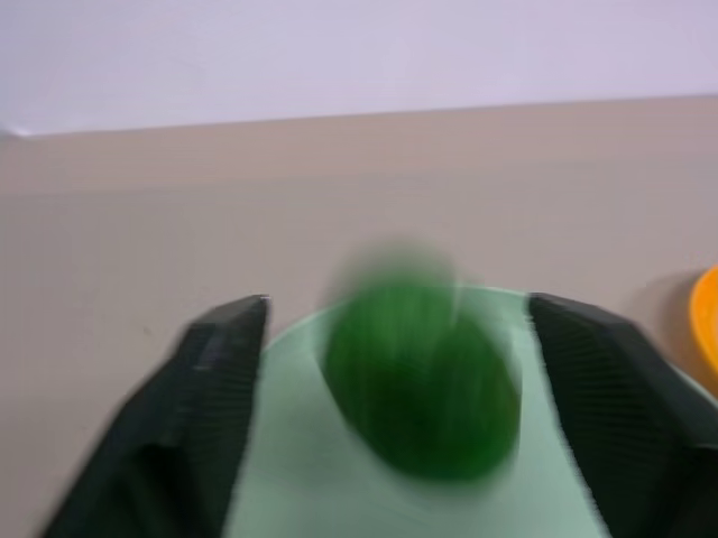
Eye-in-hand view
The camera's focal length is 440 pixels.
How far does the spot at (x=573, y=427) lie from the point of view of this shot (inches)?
~3.2 inches
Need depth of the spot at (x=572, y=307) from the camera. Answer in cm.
~8.7 centimetres
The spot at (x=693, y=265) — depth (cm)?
~26.9 centimetres
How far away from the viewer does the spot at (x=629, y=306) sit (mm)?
~240 millimetres
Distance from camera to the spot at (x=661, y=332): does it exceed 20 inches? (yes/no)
No
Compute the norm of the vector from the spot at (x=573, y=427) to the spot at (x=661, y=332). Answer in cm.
~18.0 centimetres
